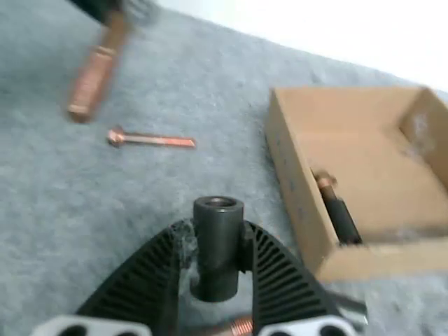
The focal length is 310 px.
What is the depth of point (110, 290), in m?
0.085
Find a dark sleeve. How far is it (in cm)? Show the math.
Pixel: (216, 213)
Opposite edges: (219, 301), (220, 196)
Size in pixels = √((220 - 219)² + (301 - 196)²) = 105 px
Real size ≈ 3.8 cm
Depth = focal length × real size / size in pixels = 310 × 3.8 / 105 = 11.2 cm
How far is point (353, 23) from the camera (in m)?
0.400
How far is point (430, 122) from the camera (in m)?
0.291
